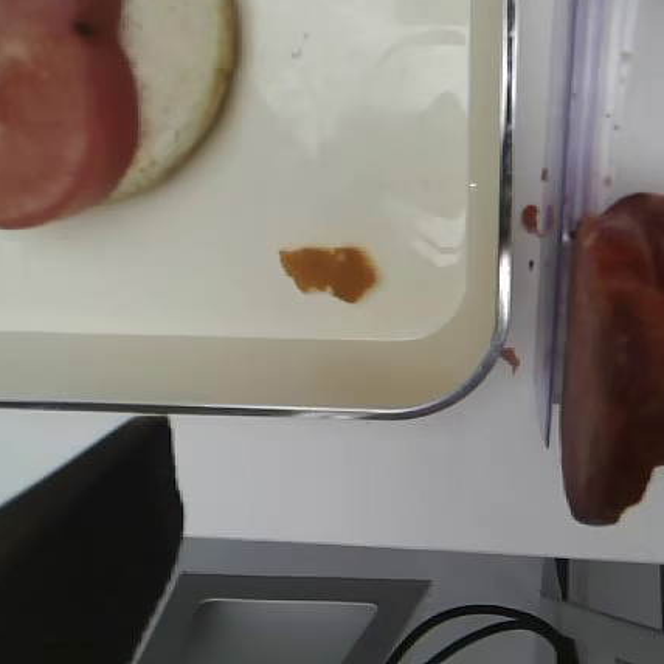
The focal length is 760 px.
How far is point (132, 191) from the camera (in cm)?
18.7
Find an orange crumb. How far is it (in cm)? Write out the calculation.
Position in the image: (328, 272)
Opposite edges: (289, 276), (378, 273)
Apparent span = sqrt((378 - 289)^2 + (276 - 273)^2) = 89 px
True span: about 2.4 cm
Depth = focal length * true span / apparent span = 760 * 2.4 / 89 = 20.5 cm
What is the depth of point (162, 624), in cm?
42.5
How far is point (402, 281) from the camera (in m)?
0.20
